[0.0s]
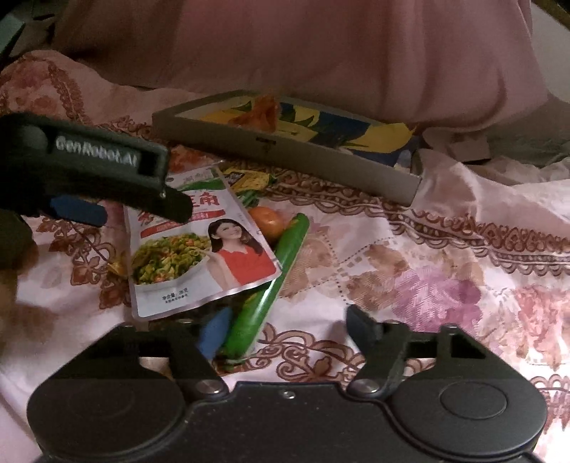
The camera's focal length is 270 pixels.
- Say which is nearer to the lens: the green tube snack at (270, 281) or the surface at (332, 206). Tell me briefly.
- The green tube snack at (270, 281) is in front.
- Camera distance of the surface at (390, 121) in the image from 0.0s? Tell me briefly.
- The depth is 451 millimeters.
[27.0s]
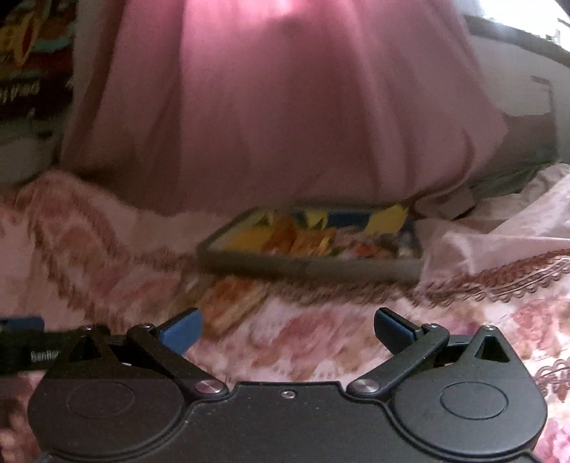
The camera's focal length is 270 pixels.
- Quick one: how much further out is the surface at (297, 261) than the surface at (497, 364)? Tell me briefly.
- I'd say 315 millimeters.
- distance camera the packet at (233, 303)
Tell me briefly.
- Roughly 329 millimeters.
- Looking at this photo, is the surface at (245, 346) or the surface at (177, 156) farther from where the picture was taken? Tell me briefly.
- The surface at (177, 156), it's more distant.
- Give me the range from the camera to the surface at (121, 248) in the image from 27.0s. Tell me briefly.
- Looks like 519 millimeters.
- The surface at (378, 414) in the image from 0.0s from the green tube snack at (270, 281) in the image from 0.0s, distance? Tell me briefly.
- The distance is about 122 millimeters.
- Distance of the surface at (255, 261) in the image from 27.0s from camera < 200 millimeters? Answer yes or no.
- No
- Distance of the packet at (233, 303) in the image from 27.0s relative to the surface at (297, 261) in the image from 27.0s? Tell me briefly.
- Around 104 millimeters.
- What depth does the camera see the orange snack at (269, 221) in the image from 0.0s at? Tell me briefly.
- About 202 millimeters.
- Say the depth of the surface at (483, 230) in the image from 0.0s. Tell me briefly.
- 228 millimeters, roughly.
